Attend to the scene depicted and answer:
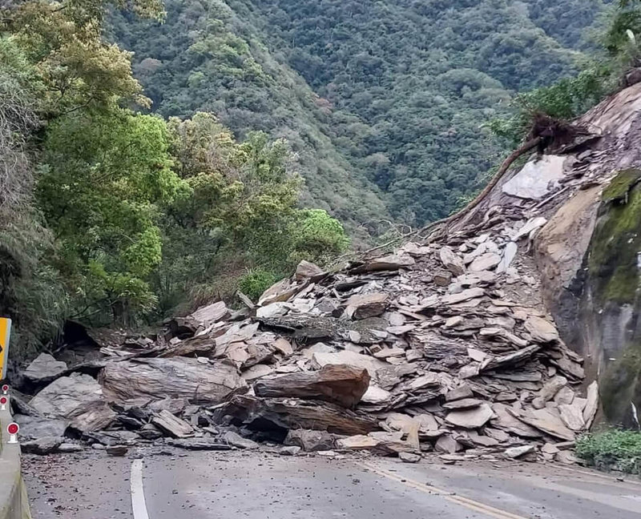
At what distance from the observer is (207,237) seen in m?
35.7

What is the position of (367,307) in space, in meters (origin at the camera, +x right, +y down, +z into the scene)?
(1.12, 1.14, 16.91)

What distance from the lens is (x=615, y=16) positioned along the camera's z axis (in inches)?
1011

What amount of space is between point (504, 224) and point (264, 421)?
34.0 feet

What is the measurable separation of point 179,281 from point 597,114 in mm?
21359

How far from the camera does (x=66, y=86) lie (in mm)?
19703

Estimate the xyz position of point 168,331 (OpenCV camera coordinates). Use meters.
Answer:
(-4.68, 2.21, 21.77)

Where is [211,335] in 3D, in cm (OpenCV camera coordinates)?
(-281, 194, 1814)

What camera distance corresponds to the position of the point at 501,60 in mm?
74938

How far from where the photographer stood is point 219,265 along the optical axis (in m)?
34.5

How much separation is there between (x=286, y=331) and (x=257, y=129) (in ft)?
127

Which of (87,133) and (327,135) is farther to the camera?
(327,135)

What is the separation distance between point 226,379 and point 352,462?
4576mm

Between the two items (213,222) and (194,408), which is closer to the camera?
(194,408)

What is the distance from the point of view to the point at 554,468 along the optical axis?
10680 mm

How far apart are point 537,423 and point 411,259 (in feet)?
25.4

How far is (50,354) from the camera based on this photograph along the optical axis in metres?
18.8

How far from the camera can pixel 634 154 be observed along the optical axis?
18062 mm

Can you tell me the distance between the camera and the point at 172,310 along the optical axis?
111 feet

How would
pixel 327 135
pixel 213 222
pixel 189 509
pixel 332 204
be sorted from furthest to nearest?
pixel 327 135 > pixel 332 204 > pixel 213 222 > pixel 189 509

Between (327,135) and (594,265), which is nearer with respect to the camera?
(594,265)

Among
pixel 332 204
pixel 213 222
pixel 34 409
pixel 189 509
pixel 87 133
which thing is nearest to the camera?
pixel 189 509

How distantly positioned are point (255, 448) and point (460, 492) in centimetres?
448
